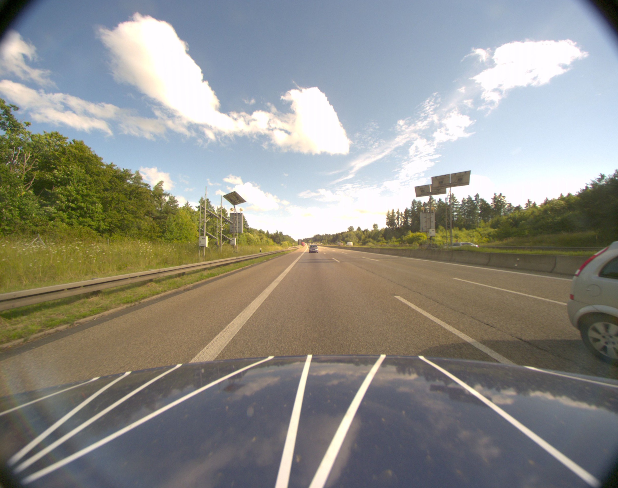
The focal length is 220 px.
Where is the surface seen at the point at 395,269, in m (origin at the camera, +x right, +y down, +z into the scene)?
(5.19, 1.41, 13.21)

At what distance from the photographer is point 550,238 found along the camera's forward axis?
3100 centimetres

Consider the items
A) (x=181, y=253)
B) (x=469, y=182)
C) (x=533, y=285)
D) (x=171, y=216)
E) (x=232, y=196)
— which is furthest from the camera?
(x=171, y=216)

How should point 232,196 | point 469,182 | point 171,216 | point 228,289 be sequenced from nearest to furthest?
point 228,289, point 469,182, point 232,196, point 171,216

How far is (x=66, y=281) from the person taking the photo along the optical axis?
807 cm

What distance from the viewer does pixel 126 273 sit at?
10364 mm

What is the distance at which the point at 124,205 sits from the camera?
4028 centimetres

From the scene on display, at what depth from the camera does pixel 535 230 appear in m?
42.1

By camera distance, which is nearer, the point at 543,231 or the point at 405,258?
the point at 405,258

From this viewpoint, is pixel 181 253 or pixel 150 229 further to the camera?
pixel 150 229

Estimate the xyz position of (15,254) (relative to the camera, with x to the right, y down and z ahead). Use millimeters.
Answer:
(-10010, 289, 7374)

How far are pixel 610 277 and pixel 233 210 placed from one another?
23283mm

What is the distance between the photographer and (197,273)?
38.4ft

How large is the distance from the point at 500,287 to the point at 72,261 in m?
14.2

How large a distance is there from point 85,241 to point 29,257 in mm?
11312

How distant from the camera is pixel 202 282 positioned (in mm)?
9915

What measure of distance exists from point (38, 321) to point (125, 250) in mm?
8512

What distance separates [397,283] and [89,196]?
1924 inches

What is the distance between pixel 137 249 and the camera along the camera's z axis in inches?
501

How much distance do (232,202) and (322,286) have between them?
16950 millimetres

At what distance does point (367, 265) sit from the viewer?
15731 mm

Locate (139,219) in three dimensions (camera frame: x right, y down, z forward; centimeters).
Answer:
(-4364, -686, 5558)

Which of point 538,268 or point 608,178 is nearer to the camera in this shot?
point 538,268
